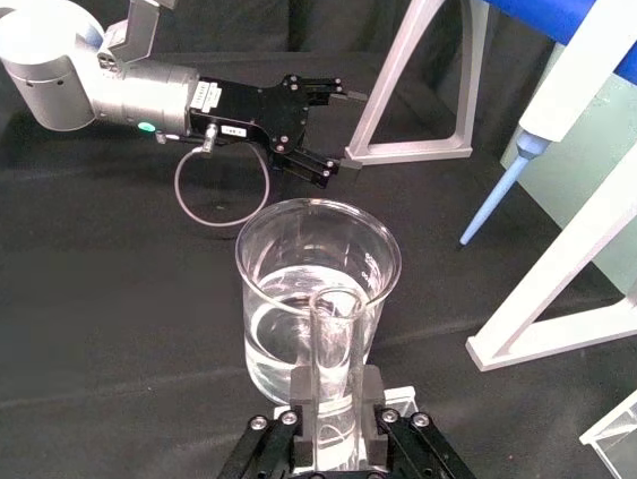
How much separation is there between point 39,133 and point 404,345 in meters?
0.489

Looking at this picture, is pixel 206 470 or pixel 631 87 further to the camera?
pixel 631 87

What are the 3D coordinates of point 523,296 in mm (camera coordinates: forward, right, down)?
(320, 145, 40)

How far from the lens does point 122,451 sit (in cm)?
28.1

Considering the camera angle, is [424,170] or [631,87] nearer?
[424,170]

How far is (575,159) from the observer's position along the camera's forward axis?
83.9cm

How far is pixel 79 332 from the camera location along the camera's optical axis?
338mm

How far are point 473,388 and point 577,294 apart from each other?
0.542 feet

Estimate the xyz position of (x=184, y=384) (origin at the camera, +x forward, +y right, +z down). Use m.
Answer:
(0.318, -0.097, 0.105)

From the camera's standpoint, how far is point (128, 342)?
1.107ft

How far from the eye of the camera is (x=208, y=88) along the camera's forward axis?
375mm

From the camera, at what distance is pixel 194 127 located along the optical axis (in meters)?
0.377

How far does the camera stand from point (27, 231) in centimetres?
40.7

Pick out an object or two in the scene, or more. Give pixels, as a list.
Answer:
- beaker (320, 259)
- test tube (327, 347)

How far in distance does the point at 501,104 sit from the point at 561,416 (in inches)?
29.15

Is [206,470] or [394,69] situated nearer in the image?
[206,470]

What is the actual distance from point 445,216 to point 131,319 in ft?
1.102

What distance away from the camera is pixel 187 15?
71.7 centimetres
